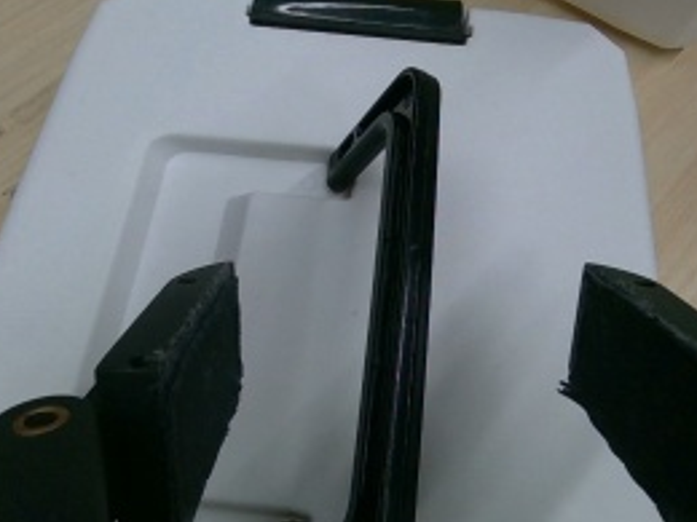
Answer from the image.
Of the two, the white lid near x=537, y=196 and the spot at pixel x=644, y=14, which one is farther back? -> The spot at pixel x=644, y=14.
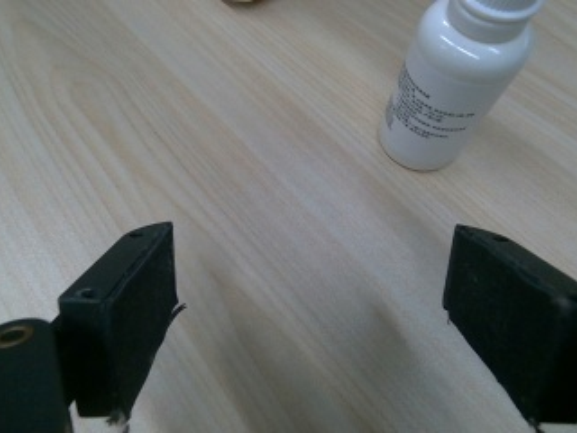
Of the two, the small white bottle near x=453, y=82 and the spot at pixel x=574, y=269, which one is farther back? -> The spot at pixel x=574, y=269.
